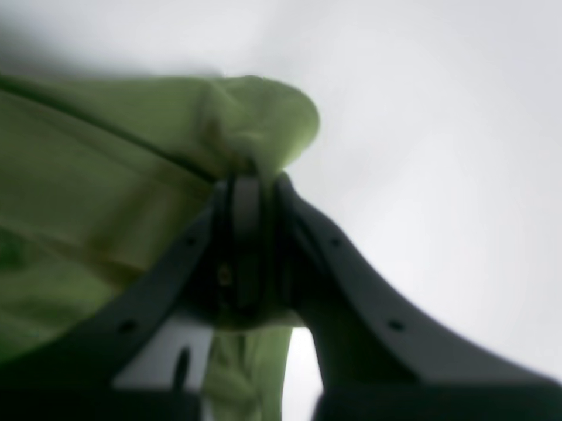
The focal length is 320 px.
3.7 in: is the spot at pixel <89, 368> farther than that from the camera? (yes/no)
No
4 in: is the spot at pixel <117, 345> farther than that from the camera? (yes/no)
No
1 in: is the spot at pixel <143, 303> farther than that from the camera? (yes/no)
Yes
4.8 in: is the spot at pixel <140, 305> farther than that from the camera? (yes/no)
No
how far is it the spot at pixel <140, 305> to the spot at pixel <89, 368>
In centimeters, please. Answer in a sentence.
Measured in 3D, the distance from the spot at pixel <140, 305> to the spot at pixel <89, 368> is 1.6 cm.
